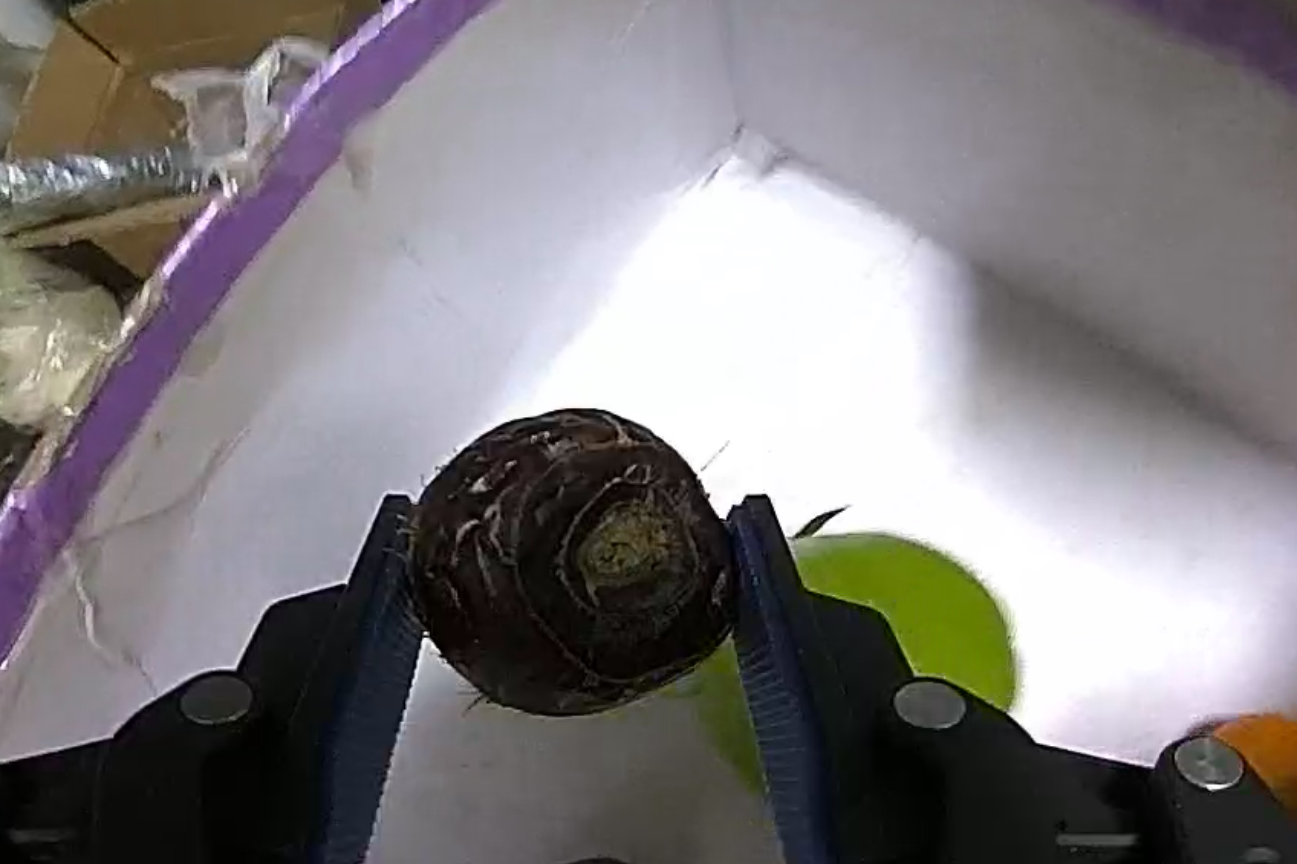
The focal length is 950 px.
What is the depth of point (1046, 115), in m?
0.164
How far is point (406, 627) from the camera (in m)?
0.109
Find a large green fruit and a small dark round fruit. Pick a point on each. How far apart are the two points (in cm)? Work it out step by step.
Large green fruit: at (947, 620), depth ≈ 14.9 cm
Small dark round fruit: at (565, 551), depth ≈ 10.2 cm
Offset in the image plane ≈ 7.1 cm
Depth offset = 14.9 - 10.2 = 4.7 cm
Straight-line distance = sqrt(offset in the image plane^2 + depth offset^2) = sqrt(7.1^2 + 4.7^2) = 8.5 cm
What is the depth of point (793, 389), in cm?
22.1
